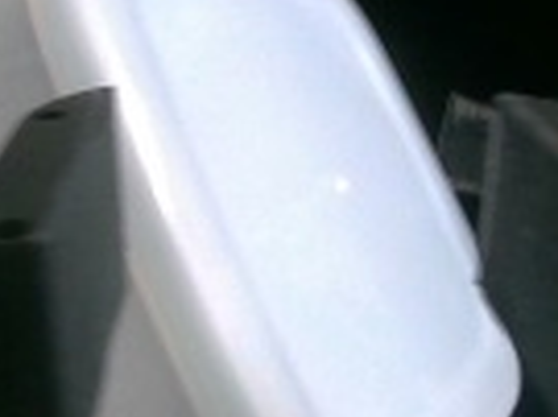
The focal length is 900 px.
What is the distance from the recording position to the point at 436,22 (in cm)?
122.6

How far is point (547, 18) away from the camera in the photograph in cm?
117.2

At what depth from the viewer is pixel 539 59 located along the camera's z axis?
118.2 cm

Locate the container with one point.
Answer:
(241,249)

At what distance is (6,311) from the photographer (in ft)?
0.251

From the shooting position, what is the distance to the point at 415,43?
1.240 metres

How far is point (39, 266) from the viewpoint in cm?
7.6

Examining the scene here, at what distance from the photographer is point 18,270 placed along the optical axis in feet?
0.248
